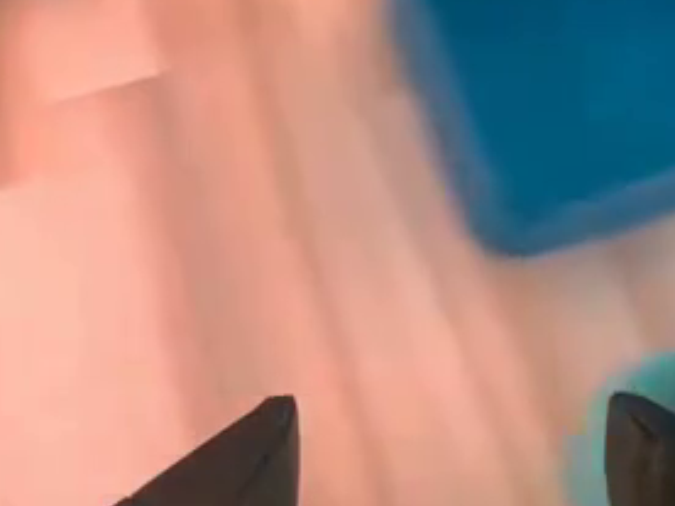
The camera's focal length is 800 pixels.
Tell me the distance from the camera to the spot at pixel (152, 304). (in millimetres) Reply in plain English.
By my estimate, the spot at pixel (152, 304) is 251 mm from the camera.
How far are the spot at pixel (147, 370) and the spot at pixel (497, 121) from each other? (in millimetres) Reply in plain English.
From the spot at pixel (147, 370) to the spot at pixel (497, 121) it is 141 mm.
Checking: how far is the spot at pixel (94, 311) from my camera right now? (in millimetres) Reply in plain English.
From the lens, the spot at pixel (94, 311) is about 250 mm away.
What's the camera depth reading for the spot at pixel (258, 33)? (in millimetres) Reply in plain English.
The depth at the spot at pixel (258, 33) is 283 mm.
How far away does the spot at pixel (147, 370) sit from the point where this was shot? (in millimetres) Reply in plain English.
The spot at pixel (147, 370) is at a depth of 244 mm.
